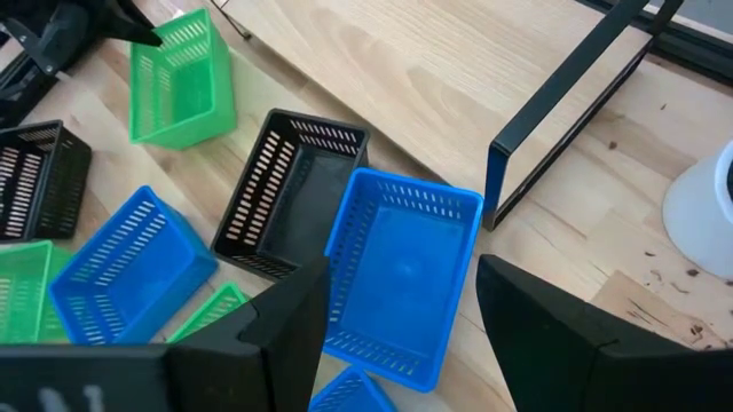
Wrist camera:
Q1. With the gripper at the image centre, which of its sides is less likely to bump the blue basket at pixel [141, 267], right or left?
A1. right

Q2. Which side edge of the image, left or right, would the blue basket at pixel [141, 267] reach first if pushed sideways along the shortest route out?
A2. left

